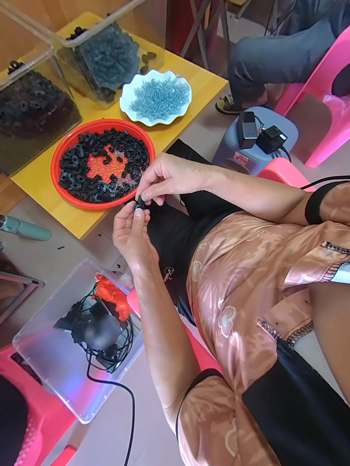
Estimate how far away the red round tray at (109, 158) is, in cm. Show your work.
Edge pixels: (51, 160), (153, 160)
Real size: about 24.8 cm
Size in pixels = 153 - 51 = 102 px
Focal length: about 160 px
Depth = focal length * real size / size in pixels = 160 * 24.8 / 102 = 38.9 cm
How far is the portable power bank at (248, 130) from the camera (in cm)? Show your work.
Edge pixels: (243, 111), (249, 148)
Real size: about 14.7 cm
Size in pixels = sqrt((249 - 243)^2 + (148 - 111)^2) = 37 px
Depth = focal length * real size / size in pixels = 160 * 14.7 / 37 = 63.6 cm
